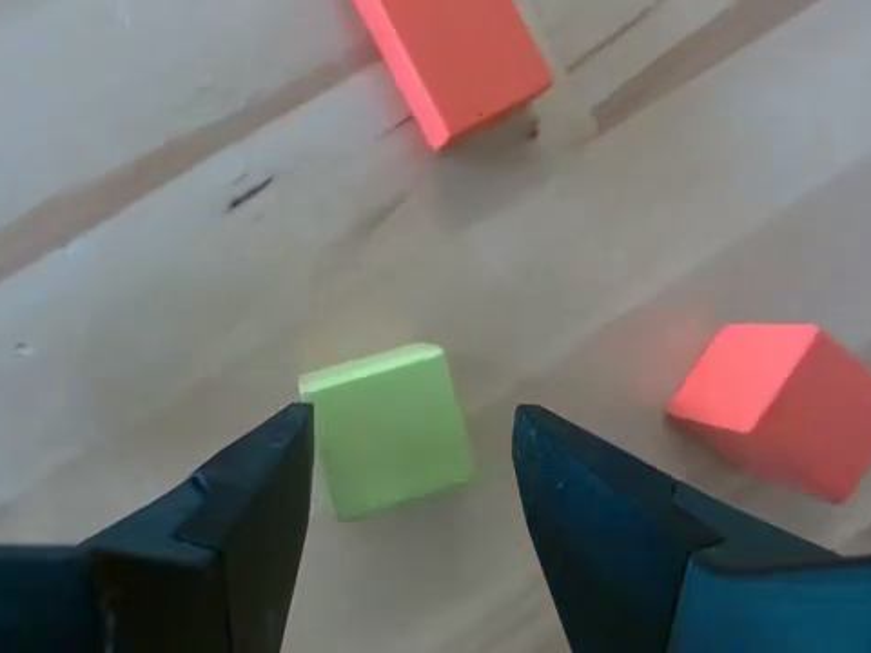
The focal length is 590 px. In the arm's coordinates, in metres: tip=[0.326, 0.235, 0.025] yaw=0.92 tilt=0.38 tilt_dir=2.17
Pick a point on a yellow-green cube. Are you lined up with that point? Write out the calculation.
Yellow-green cube: pixel (385, 432)
Going straight down, the gripper lands at: (415, 426)
Error right in the image ~ -0.006 m
Error up in the image ~ -0.001 m
Image right, in the arm's axes = (cos(yaw), sin(yaw)) = (cos(0.92), sin(0.92)) = (0.606, 0.796)
Image up, in the arm's axes = (-sin(yaw), cos(yaw)) = (-0.796, 0.606)
Move = error right * image right + error up * image up = -0.006 * (0.606, 0.796) + (-0.001) * (-0.796, 0.606) = (-0.003, -0.005) m
New position = tip + move = (0.326, 0.235) + (-0.003, -0.005) = (0.323, 0.230) m
Length of the move = sqrt((-0.003)**2 + (-0.005)**2) = 0.006 m
Lined up (within 0.02 m)? 0.006 < 0.02, so yes
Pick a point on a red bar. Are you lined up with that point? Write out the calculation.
Red bar: pixel (452, 66)
Going straight down, the gripper lands at: (415, 426)
Error right in the image ~ 0.012 m
Error up in the image ~ 0.080 m
Image right, in the arm's axes = (cos(yaw), sin(yaw)) = (cos(0.92), sin(0.92)) = (0.606, 0.796)
Image up, in the arm's axes = (-sin(yaw), cos(yaw)) = (-0.796, 0.606)
Move = error right * image right + error up * image up = 0.012 * (0.606, 0.796) + 0.080 * (-0.796, 0.606) = (-0.056, 0.058) m
New position = tip + move = (0.326, 0.235) + (-0.056, 0.058) = (0.270, 0.293) m
Length of the move = sqrt((-0.056)**2 + 0.058**2) = 0.081 m
Lined up (within 0.02 m)? 0.081 >= 0.02, so no
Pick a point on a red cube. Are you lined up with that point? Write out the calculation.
Red cube: pixel (784, 403)
Going straight down, the gripper lands at: (415, 426)
Error right in the image ~ 0.085 m
Error up in the image ~ 0.003 m
Image right, in the arm's axes = (cos(yaw), sin(yaw)) = (cos(0.92), sin(0.92)) = (0.606, 0.796)
Image up, in the arm's axes = (-sin(yaw), cos(yaw)) = (-0.796, 0.606)
Move = error right * image right + error up * image up = 0.085 * (0.606, 0.796) + 0.003 * (-0.796, 0.606) = (0.049, 0.069) m
New position = tip + move = (0.326, 0.235) + (0.049, 0.069) = (0.375, 0.304) m
Length of the move = sqrt(0.049**2 + 0.069**2) = 0.085 m
Lined up (within 0.02 m)? 0.085 >= 0.02, so no
